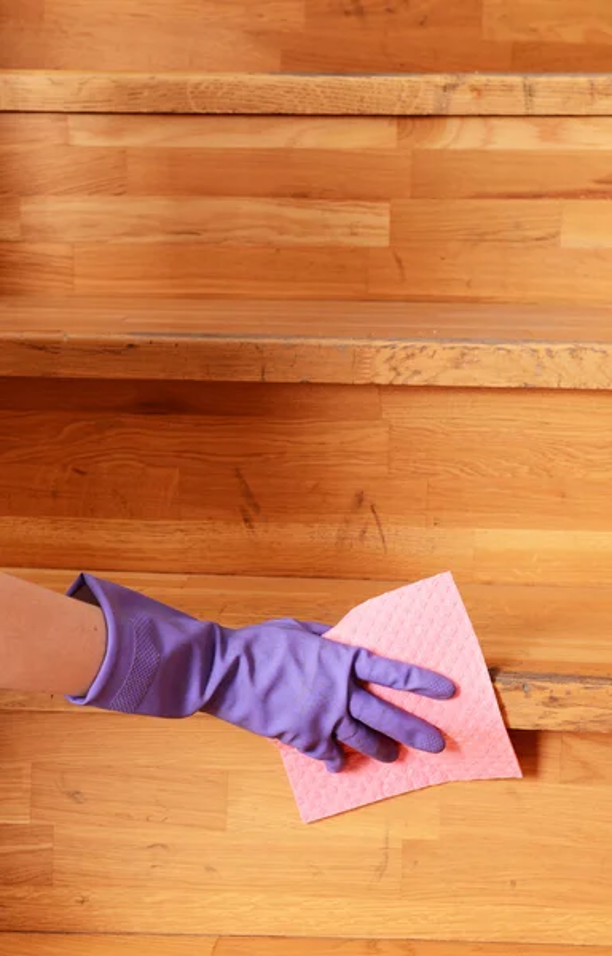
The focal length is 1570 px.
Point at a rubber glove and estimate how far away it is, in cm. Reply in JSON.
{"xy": [257, 679], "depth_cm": 115.7}
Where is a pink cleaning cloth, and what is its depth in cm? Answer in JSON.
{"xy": [459, 717], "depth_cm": 115.0}
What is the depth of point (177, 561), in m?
1.342
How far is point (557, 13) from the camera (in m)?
1.715
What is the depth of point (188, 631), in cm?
115.6
